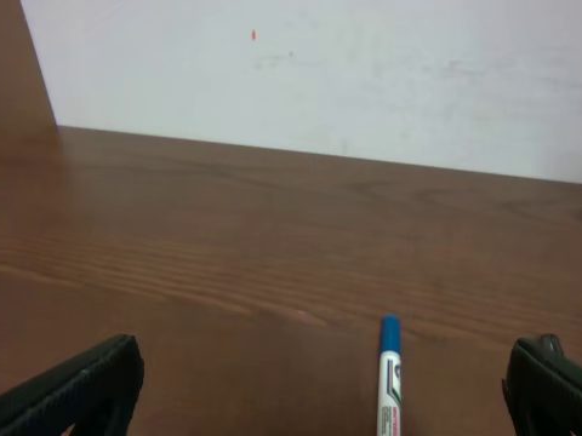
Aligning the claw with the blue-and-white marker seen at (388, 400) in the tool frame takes 1.7 inches right and 5.6 inches down.
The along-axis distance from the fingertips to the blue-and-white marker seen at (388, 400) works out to 4.1 inches.
